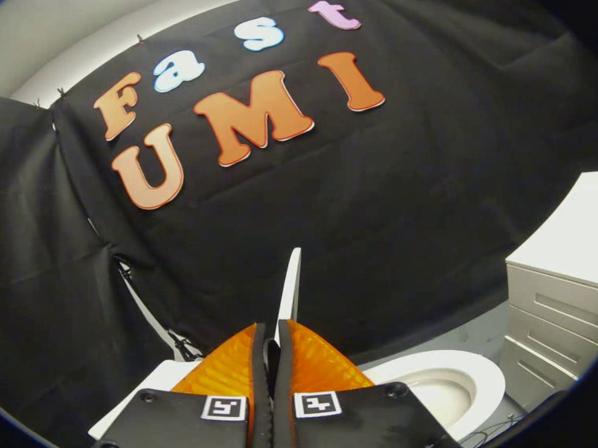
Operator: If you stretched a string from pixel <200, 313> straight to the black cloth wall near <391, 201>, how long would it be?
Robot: Estimated: 107 cm.
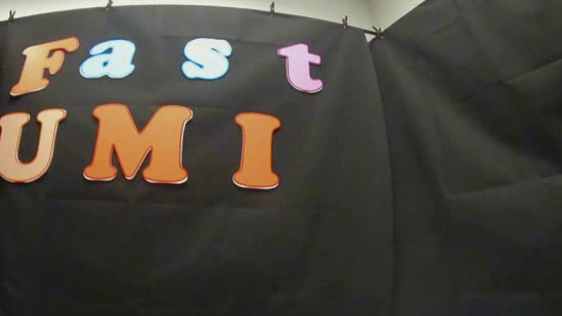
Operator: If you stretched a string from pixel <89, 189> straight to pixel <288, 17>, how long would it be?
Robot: Estimated: 126 cm.
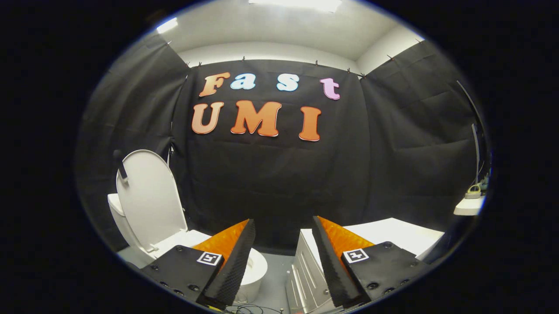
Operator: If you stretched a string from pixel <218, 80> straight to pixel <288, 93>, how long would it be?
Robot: Estimated: 76 cm.
